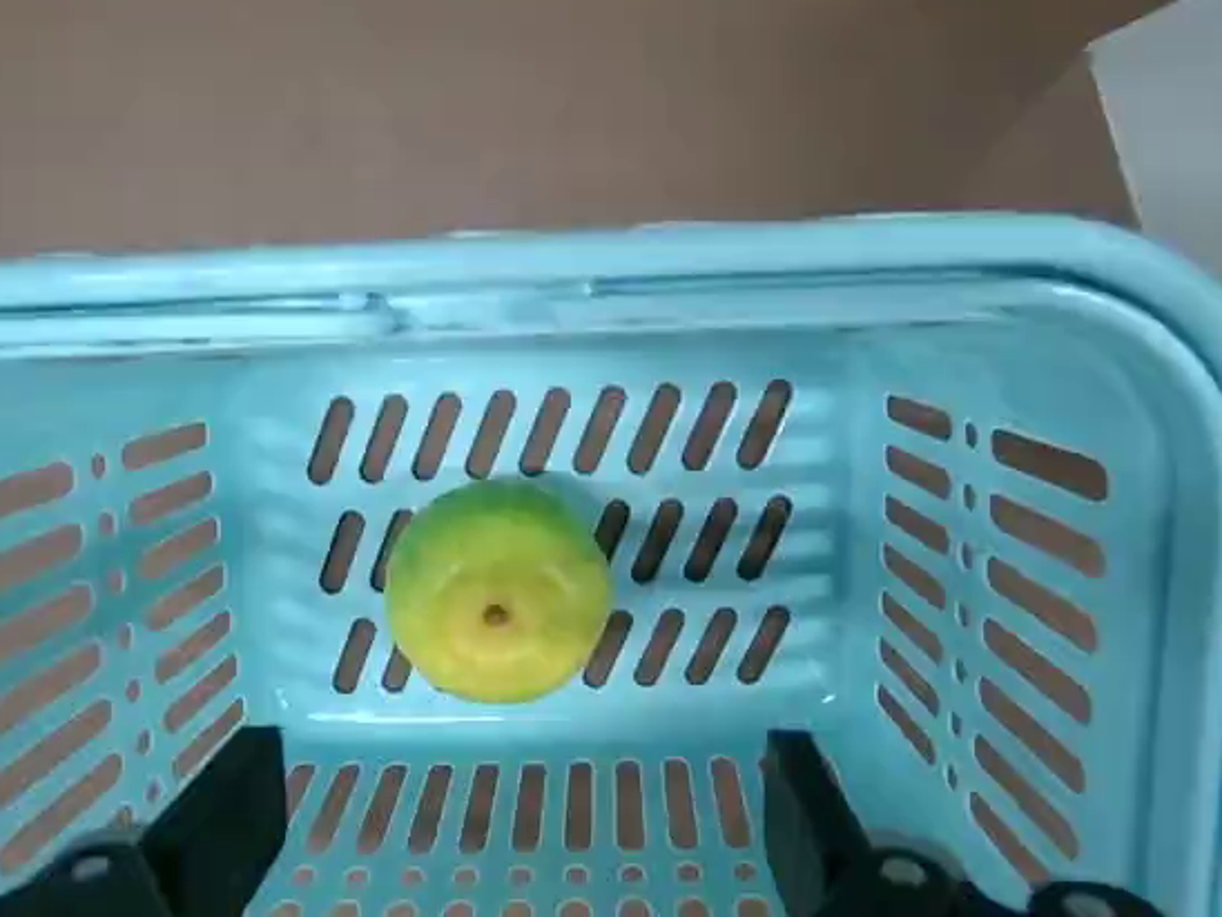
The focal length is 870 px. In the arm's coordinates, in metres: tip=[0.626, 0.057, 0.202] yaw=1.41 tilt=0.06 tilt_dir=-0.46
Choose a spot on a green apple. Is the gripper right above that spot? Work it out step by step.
Green apple: at (500, 594)
Spot straight below the gripper: (566, 528)
Gap right in the picture ≈ -0.021 m
Gap up in the picture ≈ -0.019 m
Picture right, in the arm's axes = (cos(yaw), sin(yaw)) = (cos(1.41), sin(1.41)) = (0.160, 0.987)
Picture up, in the arm's axes = (-sin(yaw), cos(yaw)) = (-0.987, 0.160)
Move = gap right × picture right + gap up × picture up = -0.021 × (0.160, 0.987) + (-0.019) × (-0.987, 0.160) = (0.015, -0.024) m
Goal = tip + move = (0.626, 0.057) + (0.015, -0.024) = (0.641, 0.033) m
Length of the move = √(0.015² + (-0.024)²) = 0.028 m
Lined up (within 0.02 m)? 0.028 ≥ 0.02, so no
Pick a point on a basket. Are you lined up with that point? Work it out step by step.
Basket: at (750, 253)
Spot straight below the gripper: (566, 528)
Gap right in the picture ≈ 0.040 m
Gap up in the picture ≈ 0.088 m
Picture right, in the arm's axes = (cos(yaw), sin(yaw)) = (cos(1.41), sin(1.41)) = (0.160, 0.987)
Picture up, in the arm's axes = (-sin(yaw), cos(yaw)) = (-0.987, 0.160)
Move = gap right × picture right + gap up × picture up = 0.040 × (0.160, 0.987) + 0.088 × (-0.987, 0.160) = (-0.080, 0.054) m
Goal = tip + move = (0.626, 0.057) + (-0.080, 0.054) = (0.546, 0.111) m
Length of the move = √((-0.080)² + 0.054²) = 0.097 m
Lined up (within 0.02 m)? 0.097 ≥ 0.02, so no
